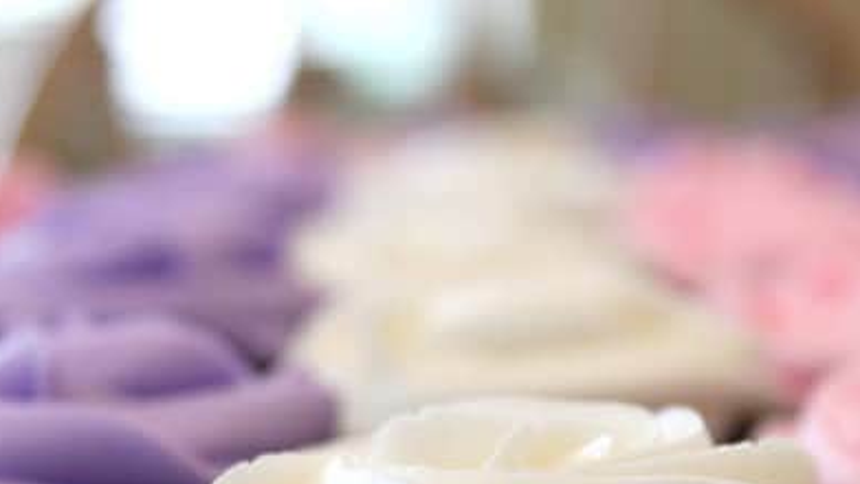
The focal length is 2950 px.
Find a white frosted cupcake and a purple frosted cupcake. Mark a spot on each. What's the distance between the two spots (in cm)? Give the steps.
White frosted cupcake: pixel (535, 342), depth ≈ 37.8 cm
Purple frosted cupcake: pixel (139, 254), depth ≈ 41.3 cm
Difference in the image plane ≈ 5.8 cm
Depth difference = 41.3 - 37.8 = 3.5 cm
Total distance = sqrt(difference in the image plane^2 + depth difference^2) = sqrt(5.8^2 + 3.5^2) = 6.8 cm
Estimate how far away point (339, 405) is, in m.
0.364
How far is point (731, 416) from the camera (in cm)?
38.5
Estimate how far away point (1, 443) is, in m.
0.321
